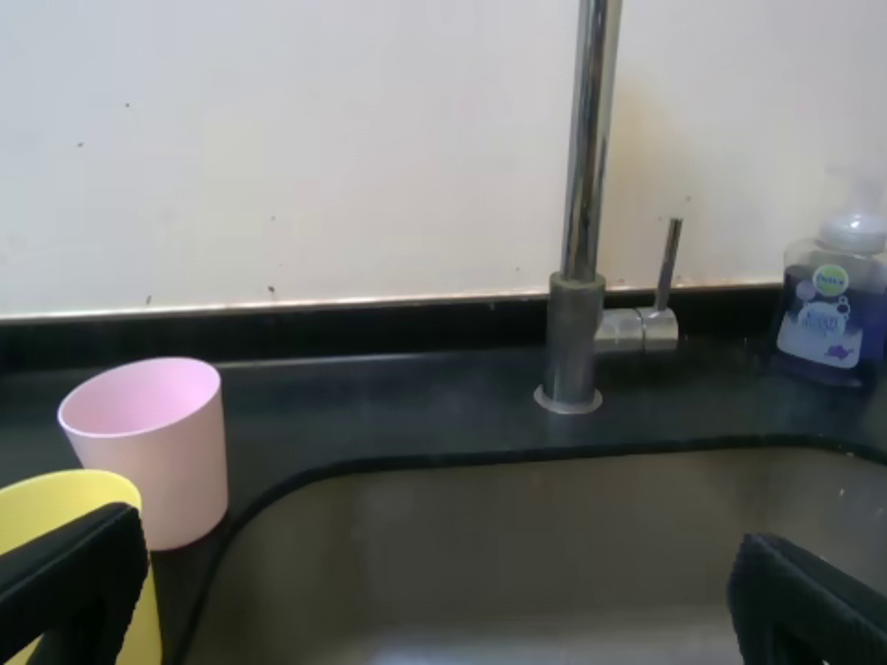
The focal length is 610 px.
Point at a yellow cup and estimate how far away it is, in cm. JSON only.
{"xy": [26, 508], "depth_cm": 24.7}
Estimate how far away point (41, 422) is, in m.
0.44
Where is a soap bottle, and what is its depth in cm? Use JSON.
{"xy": [849, 276], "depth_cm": 42.2}
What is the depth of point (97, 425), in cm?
31.2
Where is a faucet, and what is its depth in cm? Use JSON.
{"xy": [590, 331], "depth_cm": 40.0}
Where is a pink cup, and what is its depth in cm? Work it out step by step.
Position in the image: (141, 414)
Endpoints: (121, 366), (209, 529)
Span in the image = √((209 − 121)² + (529 − 366)²) = 185 px
Actual span ≈ 10.0 cm
Distance from the camera = focal length × actual span ÷ span in the image = 610 × 10.0 ÷ 185 = 33.0 cm
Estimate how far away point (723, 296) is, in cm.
50.4
